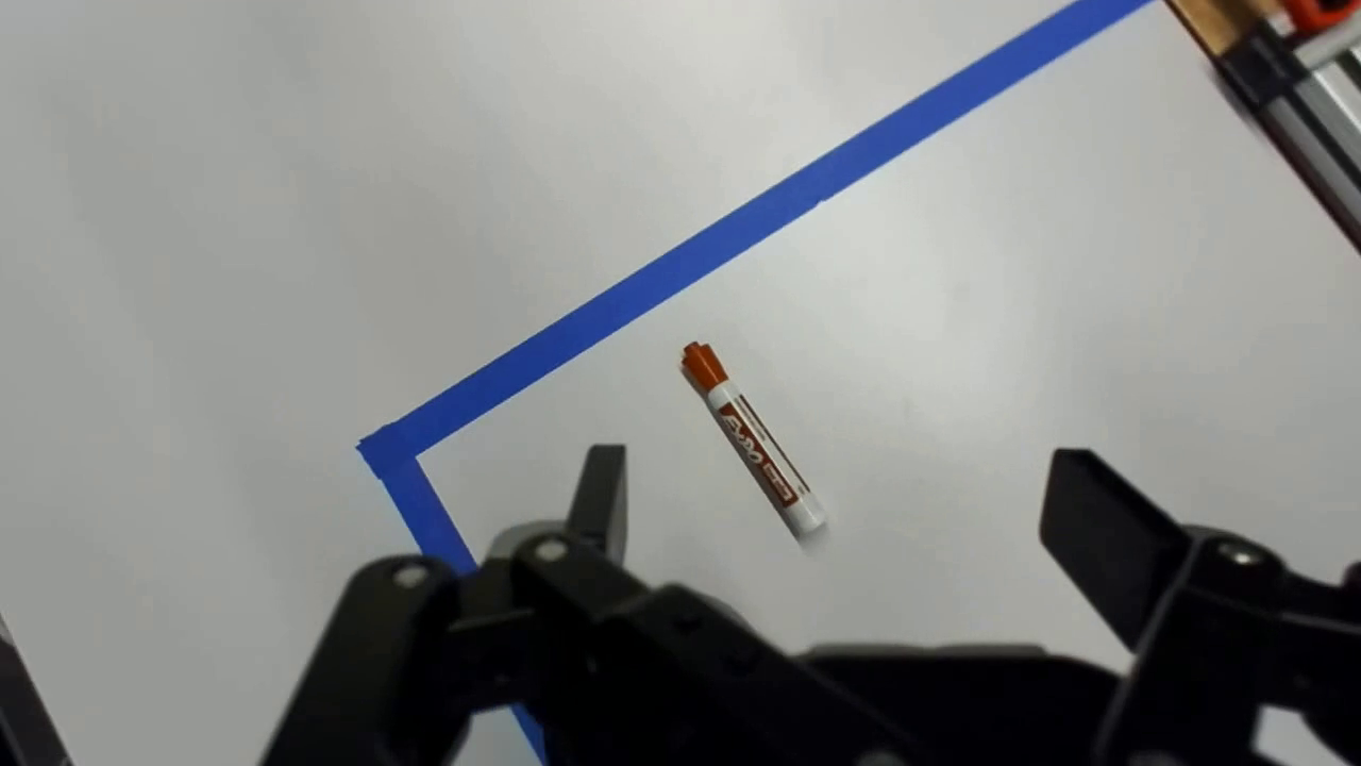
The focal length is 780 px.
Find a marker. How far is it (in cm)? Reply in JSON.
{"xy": [755, 446], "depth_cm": 42.8}
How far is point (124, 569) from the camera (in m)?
0.464
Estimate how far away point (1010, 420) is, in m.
0.424
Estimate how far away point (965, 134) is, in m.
0.442
